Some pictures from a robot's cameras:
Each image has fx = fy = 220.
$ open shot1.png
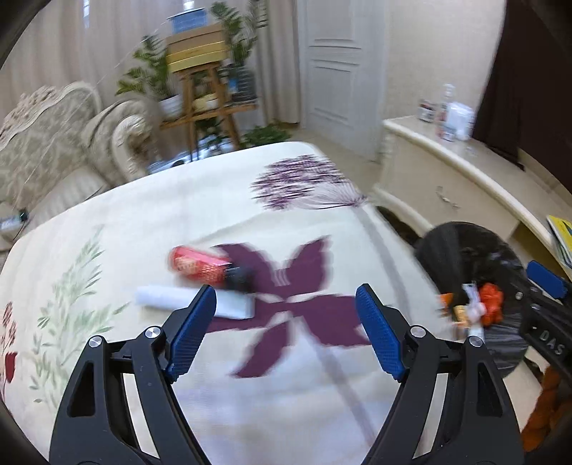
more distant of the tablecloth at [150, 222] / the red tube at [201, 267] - the tablecloth
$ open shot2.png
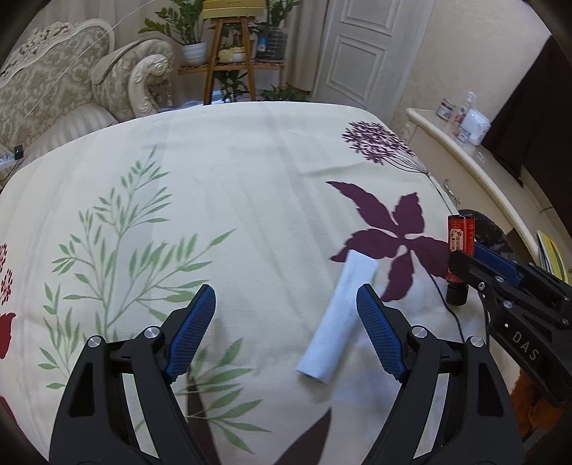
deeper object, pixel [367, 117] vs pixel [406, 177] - pixel [367, 117]
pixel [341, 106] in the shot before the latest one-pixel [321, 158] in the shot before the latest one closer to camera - pixel [321, 158] in the shot before the latest one
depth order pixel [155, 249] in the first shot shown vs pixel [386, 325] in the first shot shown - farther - pixel [155, 249] in the first shot shown
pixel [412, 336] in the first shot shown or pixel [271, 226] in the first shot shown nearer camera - pixel [412, 336] in the first shot shown
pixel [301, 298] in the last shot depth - 13.4 centimetres
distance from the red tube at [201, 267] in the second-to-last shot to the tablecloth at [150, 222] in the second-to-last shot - 12.3 centimetres
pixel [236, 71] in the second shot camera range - 95.7 centimetres
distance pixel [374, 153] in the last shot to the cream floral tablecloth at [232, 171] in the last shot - 16.3 centimetres
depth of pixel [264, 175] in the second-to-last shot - 26.9 centimetres
